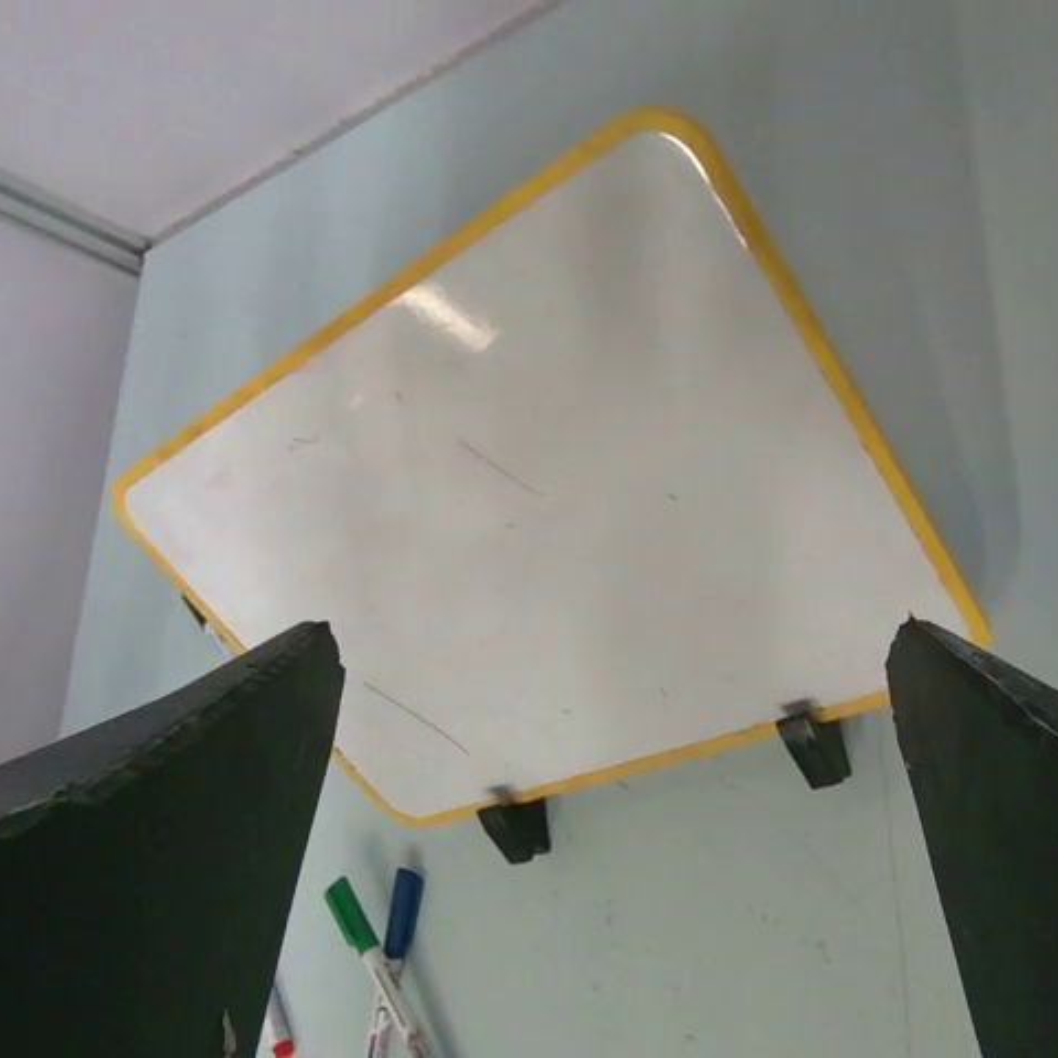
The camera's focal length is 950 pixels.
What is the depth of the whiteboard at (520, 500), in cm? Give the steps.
Real size ≈ 20.7 cm
Endpoints: (390, 285), (675, 757)
Size in pixels = sqrt((675 - 390)^2 + (757 - 285)^2) = 551 px
Distance from the camera = focal length * real size / size in pixels = 950 * 20.7 / 551 = 35.7 cm
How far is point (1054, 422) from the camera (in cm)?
34.1
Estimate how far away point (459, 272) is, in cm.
30.5
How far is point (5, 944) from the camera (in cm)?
6.8
